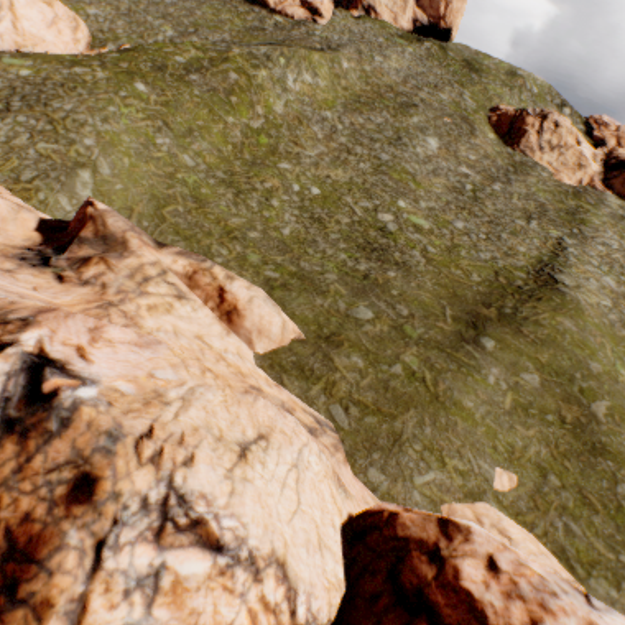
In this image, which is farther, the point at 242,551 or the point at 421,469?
the point at 421,469

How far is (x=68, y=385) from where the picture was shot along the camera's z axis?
1081 centimetres

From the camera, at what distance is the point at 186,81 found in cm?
4085

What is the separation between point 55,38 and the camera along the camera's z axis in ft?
133

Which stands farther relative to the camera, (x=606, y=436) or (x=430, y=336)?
(x=430, y=336)

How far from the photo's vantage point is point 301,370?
2258 centimetres

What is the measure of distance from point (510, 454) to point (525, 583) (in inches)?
412

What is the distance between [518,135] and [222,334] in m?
50.9

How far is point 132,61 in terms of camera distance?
39386 mm

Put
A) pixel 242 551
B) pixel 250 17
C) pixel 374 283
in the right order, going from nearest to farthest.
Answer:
pixel 242 551
pixel 374 283
pixel 250 17

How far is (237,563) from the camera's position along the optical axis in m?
10.8

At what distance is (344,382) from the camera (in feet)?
73.4

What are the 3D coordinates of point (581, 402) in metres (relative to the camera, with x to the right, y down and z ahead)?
(12.74, 4.11, 24.85)

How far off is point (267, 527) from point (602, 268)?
35813 mm

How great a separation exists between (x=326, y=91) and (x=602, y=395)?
39.7m

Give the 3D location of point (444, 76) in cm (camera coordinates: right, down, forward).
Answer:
(1870, -3336, 6963)

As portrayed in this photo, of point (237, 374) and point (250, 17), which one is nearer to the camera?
point (237, 374)

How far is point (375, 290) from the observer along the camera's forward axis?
29.8 metres

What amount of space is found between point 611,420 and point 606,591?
9372mm

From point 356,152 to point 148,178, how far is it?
68.0ft

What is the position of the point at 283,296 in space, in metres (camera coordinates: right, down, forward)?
(-1.42, -0.95, 27.38)

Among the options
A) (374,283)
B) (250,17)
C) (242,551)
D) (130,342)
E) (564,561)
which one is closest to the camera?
(242,551)

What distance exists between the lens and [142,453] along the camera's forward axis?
34.0 feet
